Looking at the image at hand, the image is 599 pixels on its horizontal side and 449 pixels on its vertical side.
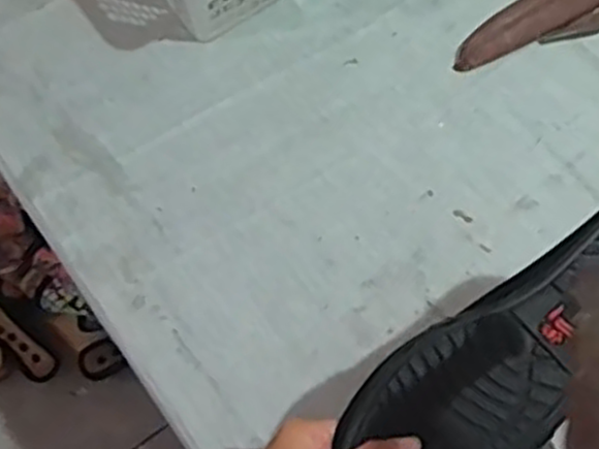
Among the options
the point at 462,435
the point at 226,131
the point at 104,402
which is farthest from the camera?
the point at 104,402

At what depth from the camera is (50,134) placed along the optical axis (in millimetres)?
690

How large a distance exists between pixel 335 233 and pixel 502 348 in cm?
24.0

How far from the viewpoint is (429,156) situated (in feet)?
2.253

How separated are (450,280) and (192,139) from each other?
0.251 m

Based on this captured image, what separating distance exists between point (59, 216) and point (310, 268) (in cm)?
21.6

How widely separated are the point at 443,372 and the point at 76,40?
0.475m

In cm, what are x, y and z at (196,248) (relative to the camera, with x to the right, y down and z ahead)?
(-8.5, 2.0, 64.7)

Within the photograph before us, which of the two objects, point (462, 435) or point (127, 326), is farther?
point (127, 326)

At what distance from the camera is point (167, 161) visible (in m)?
0.678

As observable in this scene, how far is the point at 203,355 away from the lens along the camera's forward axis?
610 millimetres

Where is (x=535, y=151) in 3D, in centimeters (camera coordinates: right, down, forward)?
(20.3, -6.3, 68.7)

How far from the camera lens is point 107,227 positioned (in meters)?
0.648

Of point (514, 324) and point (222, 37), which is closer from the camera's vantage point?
point (514, 324)

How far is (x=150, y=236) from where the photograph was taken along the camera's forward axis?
25.39 inches

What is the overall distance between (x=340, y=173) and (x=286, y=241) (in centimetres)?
7.7

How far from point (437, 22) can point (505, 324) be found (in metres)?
0.388

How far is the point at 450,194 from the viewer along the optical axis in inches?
26.40

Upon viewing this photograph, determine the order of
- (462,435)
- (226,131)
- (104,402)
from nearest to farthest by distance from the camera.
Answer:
(462,435) → (226,131) → (104,402)

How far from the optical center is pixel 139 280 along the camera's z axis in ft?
2.062

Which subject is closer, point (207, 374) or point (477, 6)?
point (207, 374)

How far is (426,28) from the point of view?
0.739m

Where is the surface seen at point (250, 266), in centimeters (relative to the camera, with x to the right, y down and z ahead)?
(-4.0, 3.5, 64.3)
